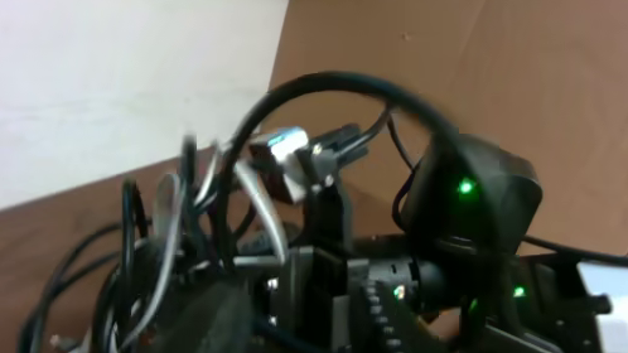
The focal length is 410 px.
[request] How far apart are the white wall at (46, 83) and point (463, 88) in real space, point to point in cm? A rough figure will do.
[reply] 71
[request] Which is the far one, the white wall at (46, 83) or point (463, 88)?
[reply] point (463, 88)
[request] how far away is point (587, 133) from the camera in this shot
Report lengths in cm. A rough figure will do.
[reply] 72
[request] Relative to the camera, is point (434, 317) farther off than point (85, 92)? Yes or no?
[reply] No
